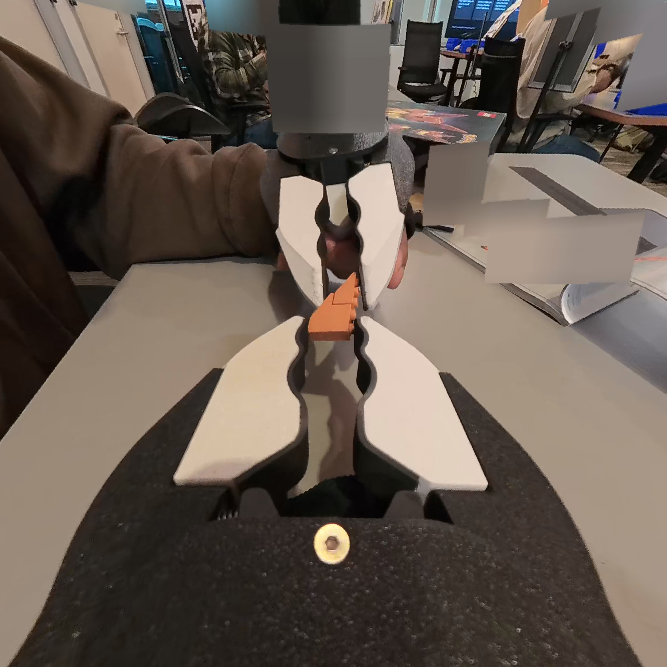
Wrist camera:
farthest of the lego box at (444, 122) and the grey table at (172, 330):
the lego box
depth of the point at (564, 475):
172 mm
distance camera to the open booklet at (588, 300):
271 mm
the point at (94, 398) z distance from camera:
198 mm
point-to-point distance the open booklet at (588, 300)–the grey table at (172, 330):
370 mm
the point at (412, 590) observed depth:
44 mm
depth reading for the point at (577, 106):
1773 mm
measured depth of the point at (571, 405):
206 mm
